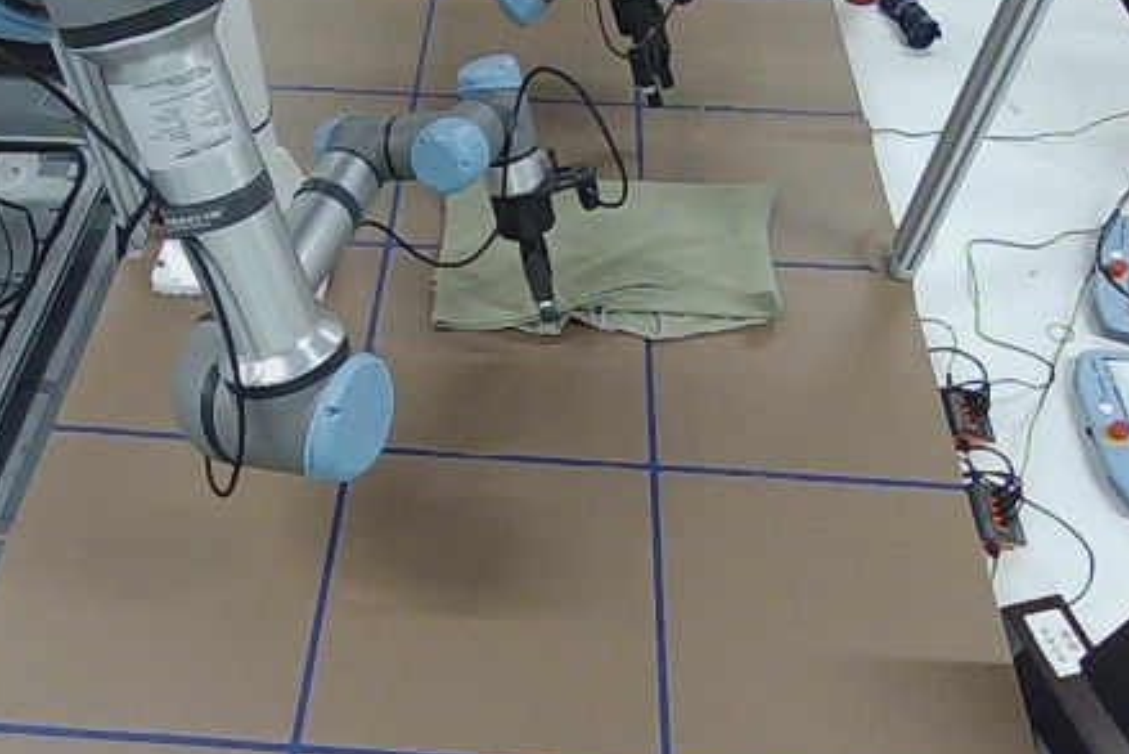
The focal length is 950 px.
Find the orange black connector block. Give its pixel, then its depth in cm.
(968, 405), 138.2 cm
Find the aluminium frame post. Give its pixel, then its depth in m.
(981, 122), 1.205 m
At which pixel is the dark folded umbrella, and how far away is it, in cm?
(919, 27), 196.9 cm
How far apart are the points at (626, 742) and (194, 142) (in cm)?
72.7
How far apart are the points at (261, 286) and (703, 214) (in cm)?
96.6
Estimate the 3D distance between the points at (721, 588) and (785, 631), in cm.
8.7
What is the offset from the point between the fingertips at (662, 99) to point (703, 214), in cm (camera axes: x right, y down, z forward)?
5.7, 20.2, -4.2
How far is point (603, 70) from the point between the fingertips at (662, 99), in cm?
25.9
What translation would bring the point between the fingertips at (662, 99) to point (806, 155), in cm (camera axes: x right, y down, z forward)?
25.9, 7.0, 6.6
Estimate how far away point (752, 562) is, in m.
1.16
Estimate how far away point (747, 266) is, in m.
1.45
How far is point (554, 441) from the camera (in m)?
1.26
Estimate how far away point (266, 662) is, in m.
1.08
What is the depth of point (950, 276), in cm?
159.9
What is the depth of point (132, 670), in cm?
107.2
